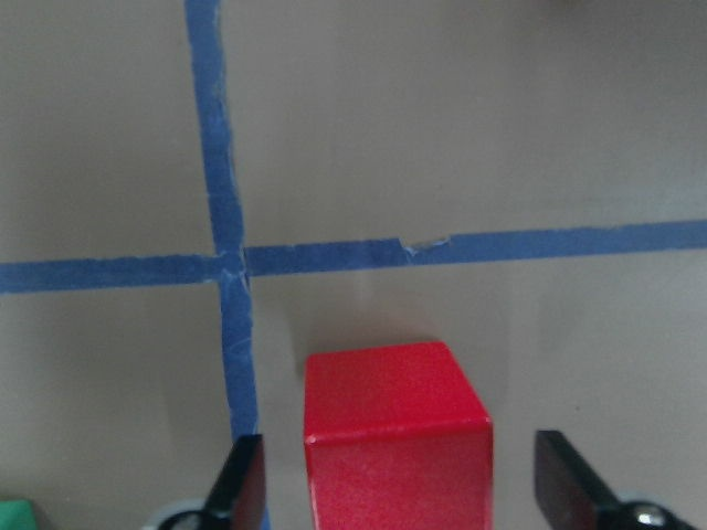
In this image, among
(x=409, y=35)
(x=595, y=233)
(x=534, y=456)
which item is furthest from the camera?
(x=534, y=456)

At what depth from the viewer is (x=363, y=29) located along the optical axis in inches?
5.78

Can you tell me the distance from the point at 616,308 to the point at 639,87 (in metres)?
0.073

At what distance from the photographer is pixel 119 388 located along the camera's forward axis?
17.3 cm

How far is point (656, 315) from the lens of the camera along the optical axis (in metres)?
0.182

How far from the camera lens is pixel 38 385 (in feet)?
0.558

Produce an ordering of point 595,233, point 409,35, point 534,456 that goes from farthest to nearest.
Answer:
1. point 534,456
2. point 595,233
3. point 409,35

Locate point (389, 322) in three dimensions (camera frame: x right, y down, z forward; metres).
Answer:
(0.011, 0.019, 0.174)

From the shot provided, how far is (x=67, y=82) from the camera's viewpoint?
0.144 metres

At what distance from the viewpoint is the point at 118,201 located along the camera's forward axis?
6.11 inches

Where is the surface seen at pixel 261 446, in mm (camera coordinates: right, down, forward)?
(-32, 61, 174)

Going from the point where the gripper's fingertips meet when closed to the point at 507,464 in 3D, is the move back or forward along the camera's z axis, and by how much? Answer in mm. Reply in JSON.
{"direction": "forward", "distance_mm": 35}

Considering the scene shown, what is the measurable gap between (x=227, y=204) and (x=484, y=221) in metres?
0.082

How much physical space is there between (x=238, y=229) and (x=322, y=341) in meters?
0.047

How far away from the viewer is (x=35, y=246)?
0.157 metres

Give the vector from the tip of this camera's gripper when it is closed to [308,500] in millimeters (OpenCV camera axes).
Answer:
(-30, 30, 32)

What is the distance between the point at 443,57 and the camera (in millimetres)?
151

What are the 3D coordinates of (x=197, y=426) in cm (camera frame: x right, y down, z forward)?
(-5.6, 5.6, 17.9)

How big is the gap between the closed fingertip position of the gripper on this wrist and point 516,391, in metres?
0.054

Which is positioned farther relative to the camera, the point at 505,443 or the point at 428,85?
the point at 505,443

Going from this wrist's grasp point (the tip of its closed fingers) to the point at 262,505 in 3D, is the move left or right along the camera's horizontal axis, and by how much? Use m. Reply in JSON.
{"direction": "left", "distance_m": 0.044}

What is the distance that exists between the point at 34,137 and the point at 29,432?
3.92 inches

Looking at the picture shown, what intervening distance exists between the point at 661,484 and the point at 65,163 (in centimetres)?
24.4

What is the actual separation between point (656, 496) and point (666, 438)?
27 mm

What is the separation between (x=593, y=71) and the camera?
0.155m
